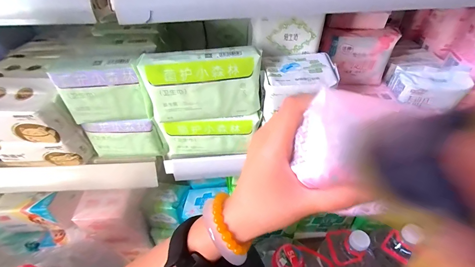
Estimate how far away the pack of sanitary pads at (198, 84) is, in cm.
33.1
